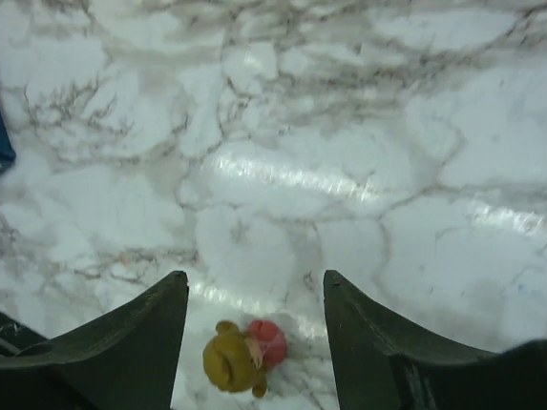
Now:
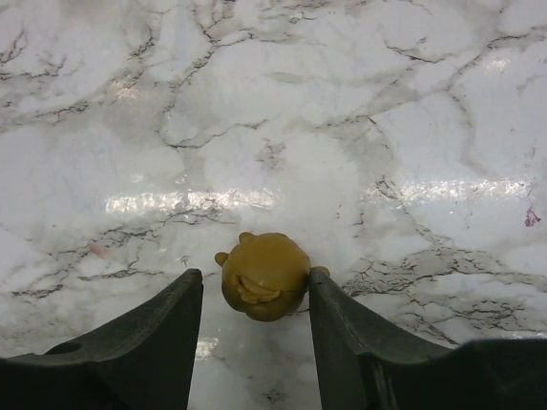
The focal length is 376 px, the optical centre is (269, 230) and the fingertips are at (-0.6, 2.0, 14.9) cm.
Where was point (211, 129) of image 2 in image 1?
[206, 199]
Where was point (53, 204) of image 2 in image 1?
[107, 222]
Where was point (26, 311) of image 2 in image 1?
[79, 284]
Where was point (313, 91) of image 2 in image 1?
[280, 192]
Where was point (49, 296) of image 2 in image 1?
[92, 279]
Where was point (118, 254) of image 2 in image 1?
[134, 267]
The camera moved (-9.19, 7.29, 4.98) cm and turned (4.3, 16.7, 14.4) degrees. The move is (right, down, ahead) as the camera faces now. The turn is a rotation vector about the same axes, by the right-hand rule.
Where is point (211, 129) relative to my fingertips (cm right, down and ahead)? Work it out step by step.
In image 1: (206, 199)
Lens distortion: small
Corrected for the turn = (206, 199) rotated by (-4.3, -16.7, -14.4) degrees = (82, 258)
Parallax in x = 82 - 211 = -129 px
Pixels from centre = 82 - 269 = -187 px
Depth = (focal length * move right - pixels from centre * move ahead) / parallax = (376 * (-9.19) - (-187) * 4.98) / (-129) = (-3455.44 - (-931.26)) / (-129) = -2524.18 / (-129) = 19.6 cm
Right of the camera = (x - centre x) * depth / focal length = (211 - 269) * 19.6 / 376 = -3.0 cm
Down from the camera = (y - centre y) * depth / focal length = (129 - 230) * 19.6 / 376 = -5.3 cm
From the fingertips = (right, down, depth) - fingertips = (-3.0, -5.3, 19.6) - (-0.6, 2.0, 14.9) = (-2.4, -7.3, 4.7) cm
Between the fingers? no
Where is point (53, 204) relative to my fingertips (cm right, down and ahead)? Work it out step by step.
In image 1: (107, 222)
Lens distortion: small
Corrected for the turn = (107, 222) rotated by (-4.3, -16.7, -14.4) degrees = (-39, 316)
Parallax in y = 316 - 204 = 112 px
Pixels from centre = 316 - 230 = 86 px
Depth = (focal length * move down - pixels from centre * move ahead) / parallax = (376 * 7.29 - 86 * 4.98) / 112 = (2741.04 - 428.28) / 112 = 2312.76 / 112 = 20.6 cm
Right of the camera ≈ -12.0 cm
Down from the camera ≈ -1.5 cm
From the fingertips = (right, down, depth) - fingertips = (-12.0, -1.5, 20.6) - (-0.6, 2.0, 14.9) = (-11.4, -3.5, 5.7) cm
Between the fingers? no
